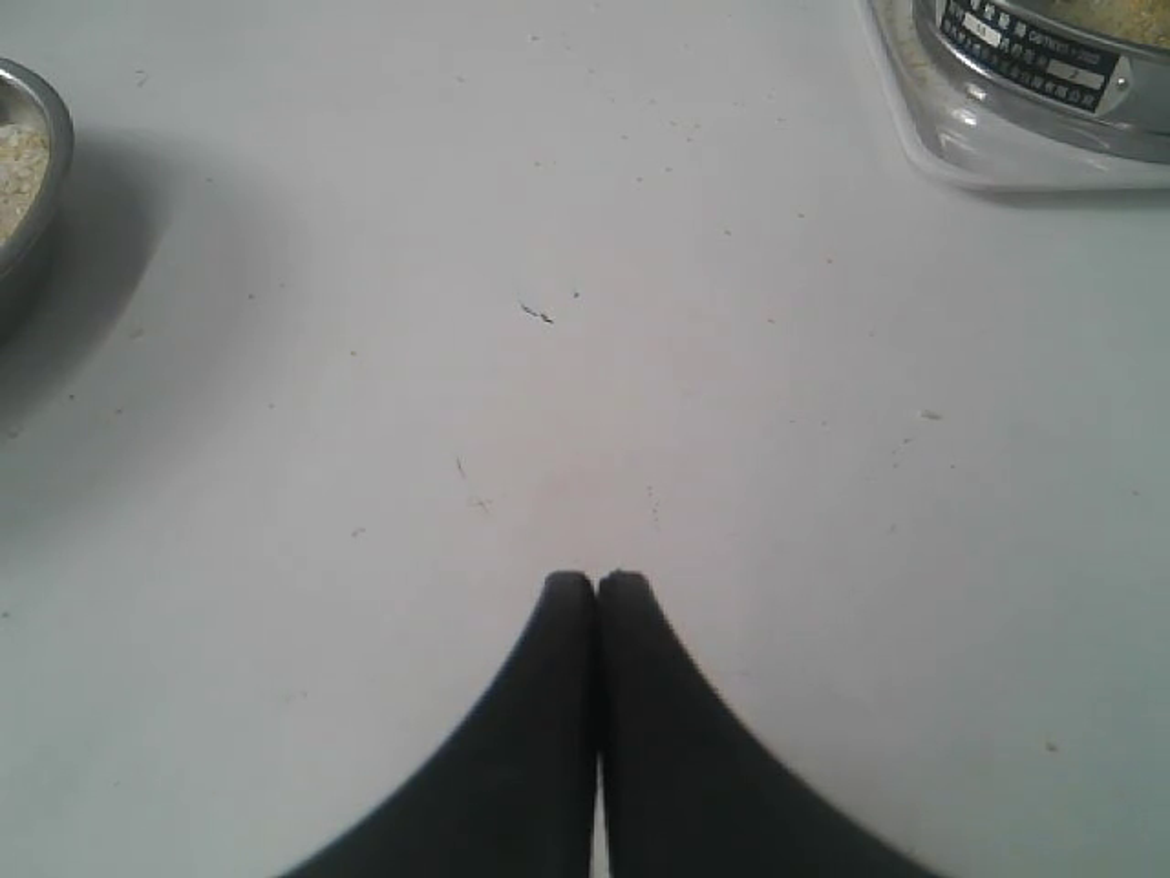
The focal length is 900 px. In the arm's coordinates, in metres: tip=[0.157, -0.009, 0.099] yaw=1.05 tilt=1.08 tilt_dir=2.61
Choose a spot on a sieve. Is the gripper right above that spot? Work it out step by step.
Sieve: at (1044, 57)
Where the gripper would land: (586, 861)
Offset right in the picture ≈ 0.176 m
Offset up in the picture ≈ 0.272 m
Picture right, in the arm's axes = (cos(yaw), sin(yaw)) = (cos(1.05), sin(1.05)) = (0.498, 0.867)
Picture up, in the arm's axes = (-sin(yaw), cos(yaw)) = (-0.867, 0.498)
Move = offset right × picture right + offset up × picture up = 0.176 × (0.498, 0.867) + 0.272 × (-0.867, 0.498) = (-0.148, 0.288) m
New position = tip + move = (0.157, -0.009) + (-0.148, 0.288) = (0.009, 0.279) m
Length of the move = √((-0.148)² + 0.288²) = 0.324 m
Lined up (within 0.02 m)? 0.324 ≥ 0.02, so no
